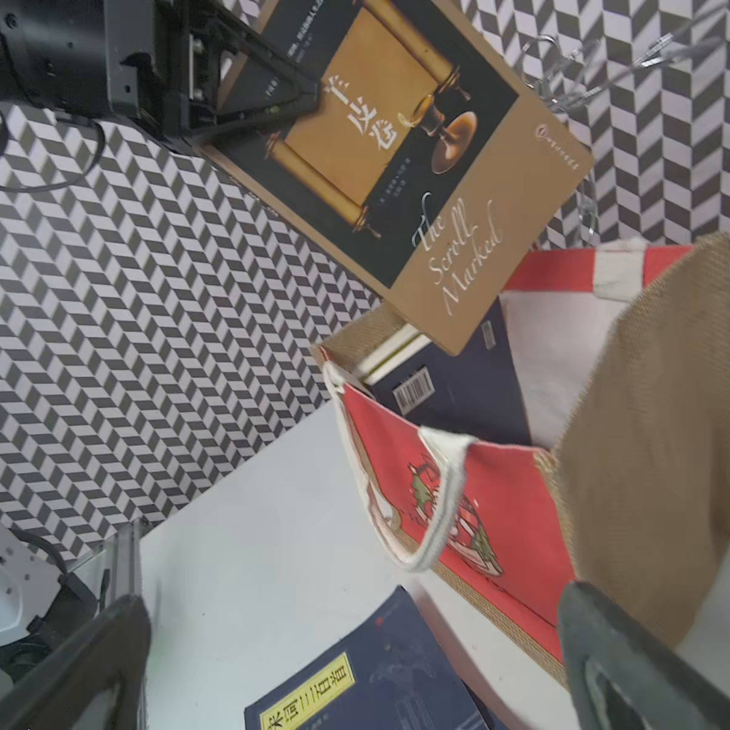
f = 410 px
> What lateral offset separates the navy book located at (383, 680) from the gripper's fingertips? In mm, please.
50 millimeters right or so.
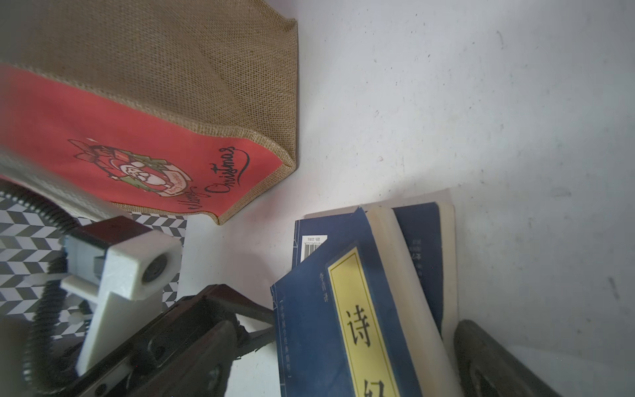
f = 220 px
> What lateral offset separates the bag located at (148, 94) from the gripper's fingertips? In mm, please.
119 millimeters left or so.
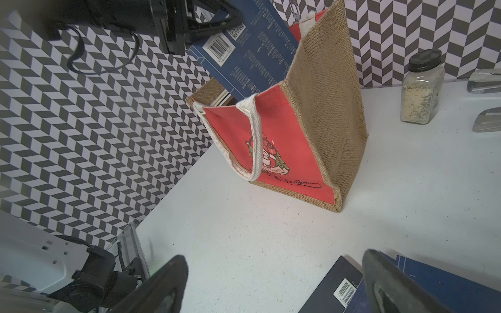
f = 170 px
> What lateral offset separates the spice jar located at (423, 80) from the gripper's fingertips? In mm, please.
273 millimeters right or so.
